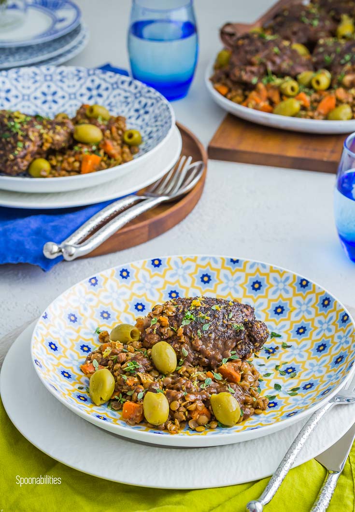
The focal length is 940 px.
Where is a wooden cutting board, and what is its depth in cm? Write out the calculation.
Pixel: (275, 146)
Edge pixels: (212, 138), (340, 154)
Apparent size = √((340 − 212)² + (154 − 138)²) = 129 px
Real size ≈ 13.9 cm
Distance = focal length × real size ÷ apparent size = 940 × 13.9 ÷ 129 = 101.3 cm
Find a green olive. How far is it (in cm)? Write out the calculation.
Pixel: (101, 386)
Edge pixels: (98, 405), (104, 368)
Apparent size = √((104 − 98)² + (405 − 368)²) = 37 px
Real size ≈ 2.6 cm
Distance = focal length × real size ÷ apparent size = 940 × 2.6 ÷ 37 = 66.1 cm
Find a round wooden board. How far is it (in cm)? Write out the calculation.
Pixel: (162, 211)
Edge pixels: (90, 257), (205, 151)
Apparent size = √((205 − 90)² + (257 − 151)²) = 156 px
Real size ≈ 14.6 cm
Distance = focal length × real size ÷ apparent size = 940 × 14.6 ÷ 156 = 88.0 cm
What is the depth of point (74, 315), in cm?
72.3
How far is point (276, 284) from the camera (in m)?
0.749
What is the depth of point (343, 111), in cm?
100.9
